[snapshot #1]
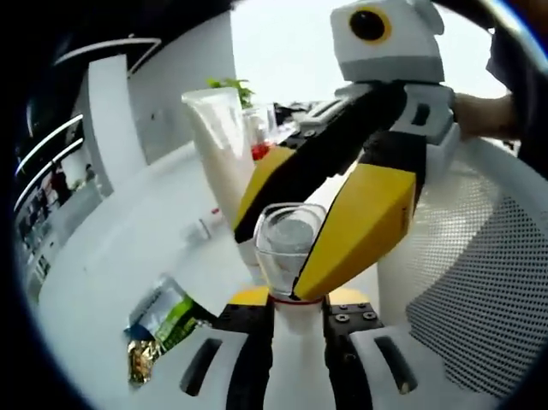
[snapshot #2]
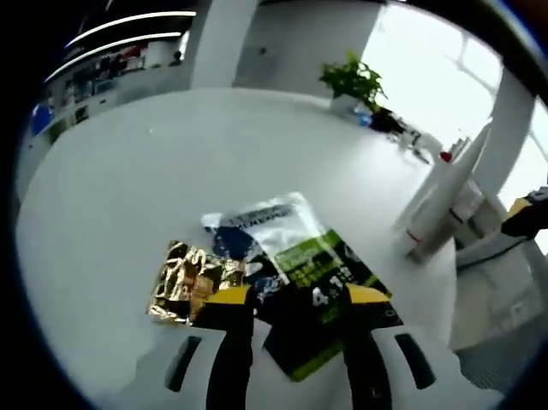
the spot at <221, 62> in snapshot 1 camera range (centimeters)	156
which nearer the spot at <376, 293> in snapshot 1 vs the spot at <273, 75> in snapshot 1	spot at <376, 293> in snapshot 1
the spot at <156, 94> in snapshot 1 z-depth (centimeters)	176
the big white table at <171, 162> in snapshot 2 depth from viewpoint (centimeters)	21
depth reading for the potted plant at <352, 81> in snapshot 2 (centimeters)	70
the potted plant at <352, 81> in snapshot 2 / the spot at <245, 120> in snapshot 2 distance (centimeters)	66
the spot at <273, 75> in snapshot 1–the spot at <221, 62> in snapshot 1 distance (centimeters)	73
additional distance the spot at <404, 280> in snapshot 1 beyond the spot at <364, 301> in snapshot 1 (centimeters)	8
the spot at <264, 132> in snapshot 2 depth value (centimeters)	36
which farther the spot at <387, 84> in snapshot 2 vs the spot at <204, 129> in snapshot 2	spot at <387, 84> in snapshot 2
